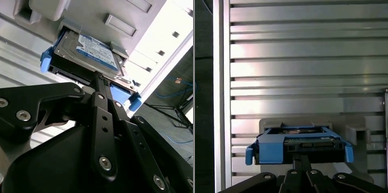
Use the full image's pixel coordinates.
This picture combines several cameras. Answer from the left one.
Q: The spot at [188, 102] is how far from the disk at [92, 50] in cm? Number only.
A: 125
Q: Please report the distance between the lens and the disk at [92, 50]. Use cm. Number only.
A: 22
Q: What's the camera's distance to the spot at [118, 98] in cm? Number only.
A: 18
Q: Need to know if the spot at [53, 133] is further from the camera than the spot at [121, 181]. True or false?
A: true
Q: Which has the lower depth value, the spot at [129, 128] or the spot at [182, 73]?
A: spot at [129, 128]
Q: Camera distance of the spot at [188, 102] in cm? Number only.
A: 124
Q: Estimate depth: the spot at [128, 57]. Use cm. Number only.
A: 28
